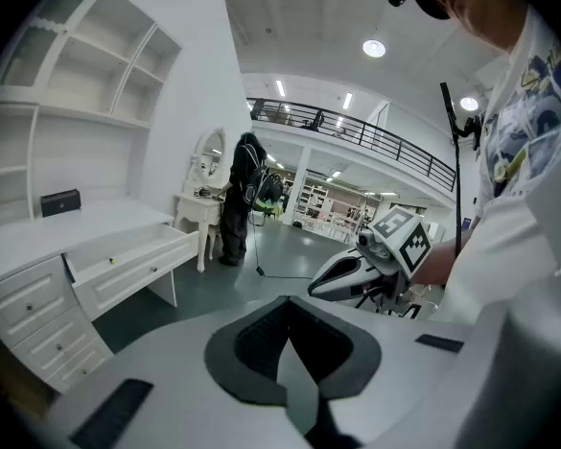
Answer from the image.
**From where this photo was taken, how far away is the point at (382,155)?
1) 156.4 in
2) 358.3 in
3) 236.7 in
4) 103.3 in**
4) 103.3 in

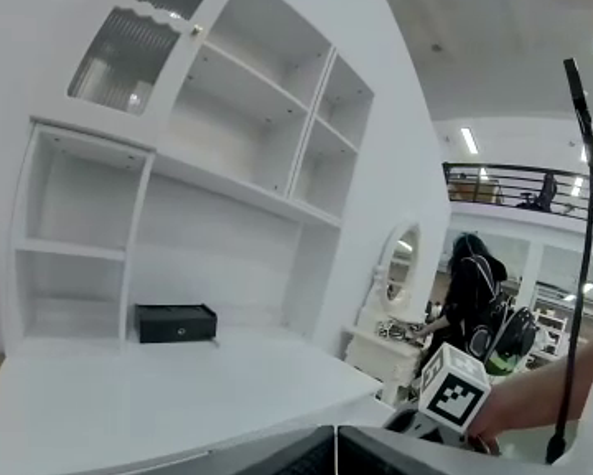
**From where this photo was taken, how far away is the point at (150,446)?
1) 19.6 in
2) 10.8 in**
2) 10.8 in

